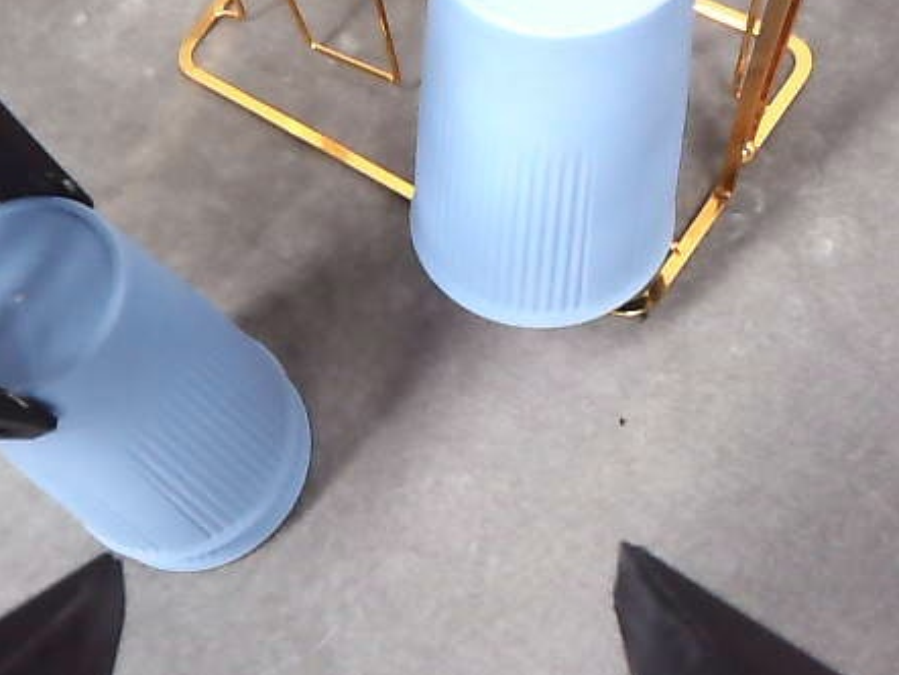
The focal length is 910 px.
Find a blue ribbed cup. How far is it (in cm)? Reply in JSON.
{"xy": [175, 454], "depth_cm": 24.6}
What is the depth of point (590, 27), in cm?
19.0
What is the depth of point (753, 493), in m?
0.288
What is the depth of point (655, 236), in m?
0.252
